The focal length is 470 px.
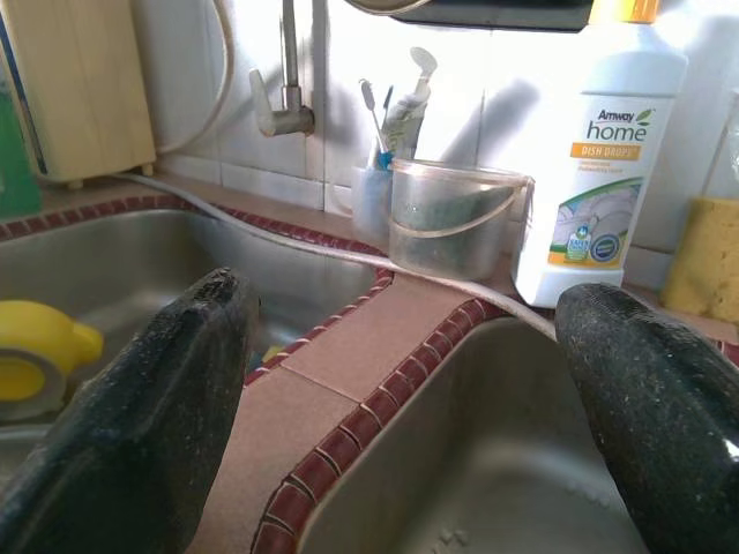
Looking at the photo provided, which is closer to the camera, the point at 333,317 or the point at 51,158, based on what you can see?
the point at 333,317

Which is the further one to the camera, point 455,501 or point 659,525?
point 455,501

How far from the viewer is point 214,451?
7.6 cm

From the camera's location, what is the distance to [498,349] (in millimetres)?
374

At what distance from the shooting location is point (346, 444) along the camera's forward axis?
0.235m

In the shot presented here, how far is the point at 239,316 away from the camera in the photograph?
0.290ft

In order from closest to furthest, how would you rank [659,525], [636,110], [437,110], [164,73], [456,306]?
[659,525]
[636,110]
[456,306]
[437,110]
[164,73]

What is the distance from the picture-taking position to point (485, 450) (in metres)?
0.401

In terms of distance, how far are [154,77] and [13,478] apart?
741mm

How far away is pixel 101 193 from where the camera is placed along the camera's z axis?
0.612 meters

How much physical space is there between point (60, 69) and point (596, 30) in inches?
22.86

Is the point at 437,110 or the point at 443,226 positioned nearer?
the point at 443,226

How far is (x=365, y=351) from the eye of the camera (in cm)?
30.7

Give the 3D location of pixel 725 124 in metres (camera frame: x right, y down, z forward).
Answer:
(0.259, -0.106, 0.339)

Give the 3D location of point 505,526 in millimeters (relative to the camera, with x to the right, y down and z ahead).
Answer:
(106, 202, 362)

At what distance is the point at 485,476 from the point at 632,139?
0.286 metres

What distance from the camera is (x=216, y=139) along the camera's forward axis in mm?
644

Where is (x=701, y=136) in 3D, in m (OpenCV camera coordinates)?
(0.249, -0.100, 0.348)

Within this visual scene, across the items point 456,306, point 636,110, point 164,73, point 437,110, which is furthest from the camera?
point 164,73

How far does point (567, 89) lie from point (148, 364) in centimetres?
31.6

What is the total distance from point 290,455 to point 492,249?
0.756 feet

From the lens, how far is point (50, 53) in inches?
21.25

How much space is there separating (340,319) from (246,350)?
0.828ft
